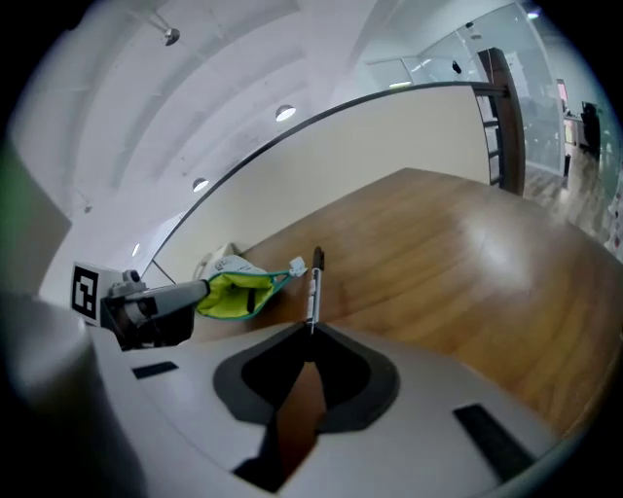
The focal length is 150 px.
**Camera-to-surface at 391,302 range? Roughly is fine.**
around 14 cm

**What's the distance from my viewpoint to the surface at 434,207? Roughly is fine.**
around 21 cm

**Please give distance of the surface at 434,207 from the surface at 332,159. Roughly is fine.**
around 34 cm

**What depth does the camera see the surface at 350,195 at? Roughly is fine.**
around 45 cm

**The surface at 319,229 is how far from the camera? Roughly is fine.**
around 37 cm

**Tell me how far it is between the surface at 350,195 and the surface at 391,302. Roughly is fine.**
around 39 cm

